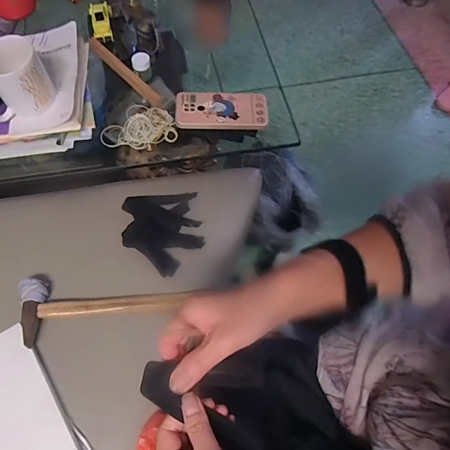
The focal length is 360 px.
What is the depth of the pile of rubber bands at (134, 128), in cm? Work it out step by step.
Opposite edges: (100, 134), (178, 134)
True size ≈ 14.5 cm
Apparent size = 178 − 100 = 78 px
Distance = focal length × true size ÷ apparent size = 360 × 14.5 ÷ 78 = 66.9 cm
